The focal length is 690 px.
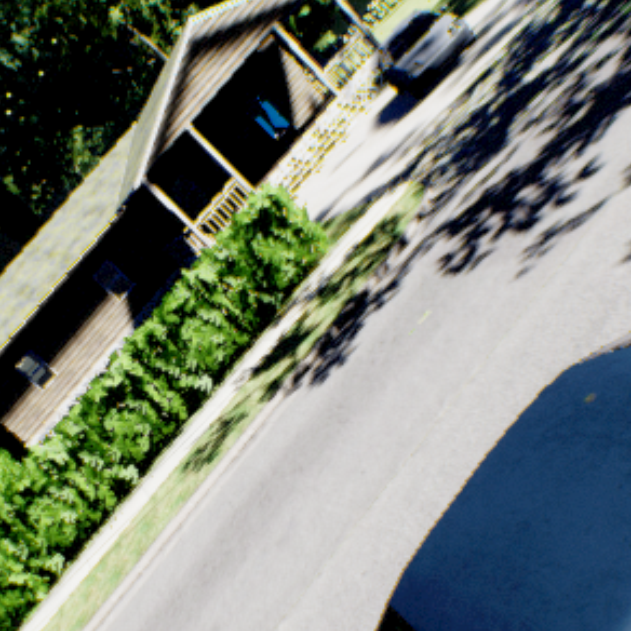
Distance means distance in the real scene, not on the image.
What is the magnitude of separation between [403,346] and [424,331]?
0.34 m

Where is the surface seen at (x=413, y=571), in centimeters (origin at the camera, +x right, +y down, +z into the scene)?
(47, 126, 337)

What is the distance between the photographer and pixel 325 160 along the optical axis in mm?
26845

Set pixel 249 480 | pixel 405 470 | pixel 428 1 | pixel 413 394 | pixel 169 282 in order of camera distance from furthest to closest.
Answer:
pixel 428 1 → pixel 169 282 → pixel 249 480 → pixel 413 394 → pixel 405 470

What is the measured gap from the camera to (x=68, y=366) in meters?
27.8

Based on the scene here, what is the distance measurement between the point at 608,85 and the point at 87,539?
40.1 ft

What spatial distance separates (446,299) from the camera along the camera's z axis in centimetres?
975

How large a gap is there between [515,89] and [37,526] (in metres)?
12.5

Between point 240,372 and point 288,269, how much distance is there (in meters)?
2.74

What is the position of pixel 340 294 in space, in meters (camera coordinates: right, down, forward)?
(0.36, -0.29, 13.01)

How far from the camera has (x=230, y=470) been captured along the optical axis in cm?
1088

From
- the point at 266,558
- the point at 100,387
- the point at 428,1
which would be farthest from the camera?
the point at 428,1

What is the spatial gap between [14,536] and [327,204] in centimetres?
1254

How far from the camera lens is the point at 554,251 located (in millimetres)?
8577

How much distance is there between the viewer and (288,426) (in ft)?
34.3

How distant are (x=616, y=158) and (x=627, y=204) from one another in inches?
47.9

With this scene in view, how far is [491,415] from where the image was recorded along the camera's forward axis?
6.93 metres

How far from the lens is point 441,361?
848cm

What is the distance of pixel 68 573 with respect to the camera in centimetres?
1284

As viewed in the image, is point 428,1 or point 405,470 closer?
point 405,470

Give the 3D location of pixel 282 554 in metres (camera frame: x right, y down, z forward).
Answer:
(-0.38, 2.74, 7.67)

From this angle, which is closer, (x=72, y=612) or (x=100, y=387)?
(x=72, y=612)

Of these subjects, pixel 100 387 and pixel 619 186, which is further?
pixel 100 387
